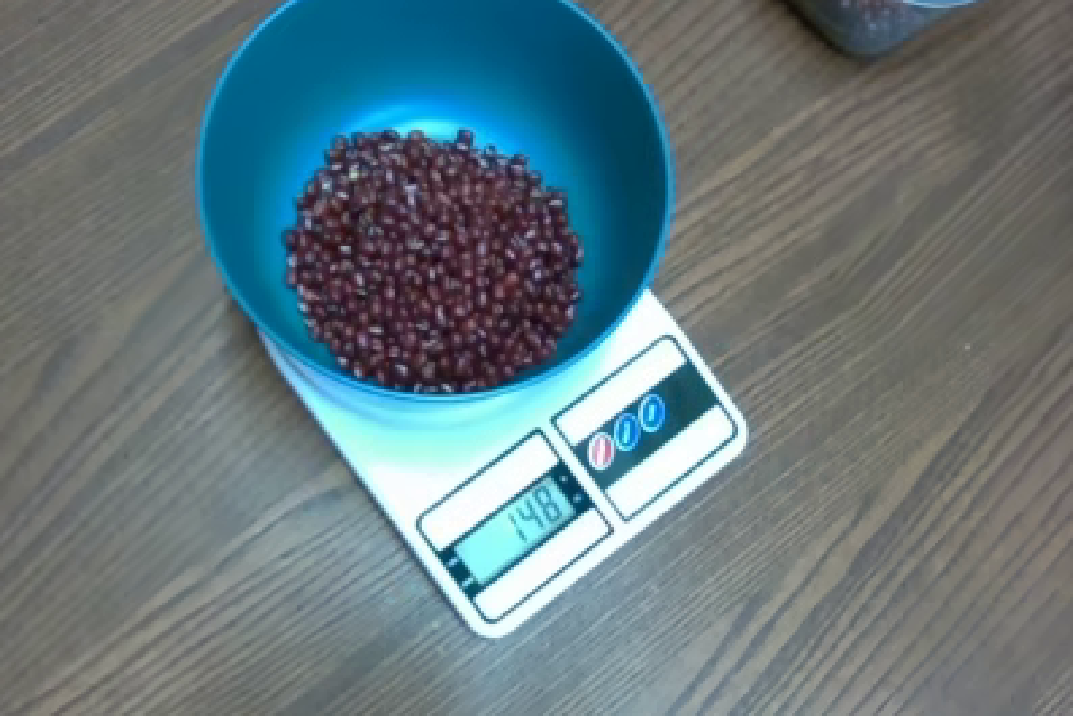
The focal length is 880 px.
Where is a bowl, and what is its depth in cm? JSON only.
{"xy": [509, 68], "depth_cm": 35.6}
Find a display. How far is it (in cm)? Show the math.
Pixel: (504, 539)
Endpoints: (466, 567), (563, 494)
Size in the image = √((563 - 466)² + (567 - 494)²) = 121 px
True size ≈ 5.2 cm
Distance from the camera = focal length · true size / size in the image = 880 · 5.2 / 121 = 37.8 cm
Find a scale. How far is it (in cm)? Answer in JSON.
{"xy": [520, 479], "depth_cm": 37.5}
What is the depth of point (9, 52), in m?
0.413
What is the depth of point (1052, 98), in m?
0.446
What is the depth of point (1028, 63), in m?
0.448
